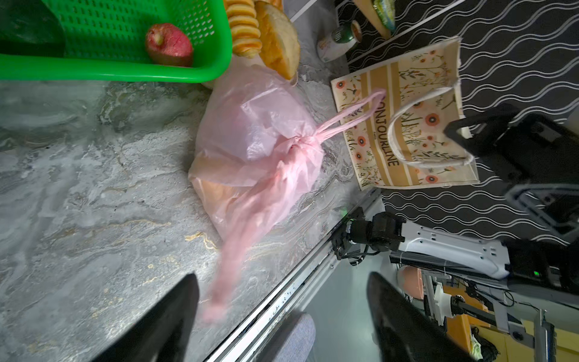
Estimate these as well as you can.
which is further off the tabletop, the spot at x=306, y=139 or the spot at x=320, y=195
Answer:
spot at x=306, y=139
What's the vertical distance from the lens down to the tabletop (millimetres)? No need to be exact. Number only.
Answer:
326
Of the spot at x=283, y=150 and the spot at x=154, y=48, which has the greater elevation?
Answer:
spot at x=283, y=150
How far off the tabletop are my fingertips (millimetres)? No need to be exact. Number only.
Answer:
253
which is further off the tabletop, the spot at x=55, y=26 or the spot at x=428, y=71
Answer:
spot at x=428, y=71
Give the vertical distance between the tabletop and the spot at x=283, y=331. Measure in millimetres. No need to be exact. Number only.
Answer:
15
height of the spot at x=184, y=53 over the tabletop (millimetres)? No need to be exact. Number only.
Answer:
57
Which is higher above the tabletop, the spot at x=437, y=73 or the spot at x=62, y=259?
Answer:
spot at x=437, y=73
